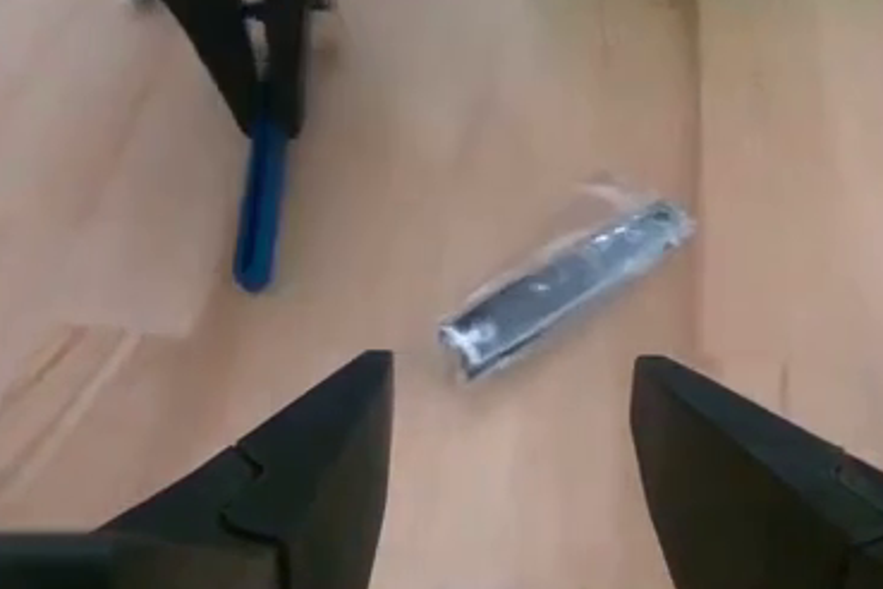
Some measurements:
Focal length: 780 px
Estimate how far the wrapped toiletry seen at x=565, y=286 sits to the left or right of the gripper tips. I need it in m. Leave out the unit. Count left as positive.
-0.018
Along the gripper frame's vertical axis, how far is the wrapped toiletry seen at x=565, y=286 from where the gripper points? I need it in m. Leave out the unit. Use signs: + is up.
-0.026
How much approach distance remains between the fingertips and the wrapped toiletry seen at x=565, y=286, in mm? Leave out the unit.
95
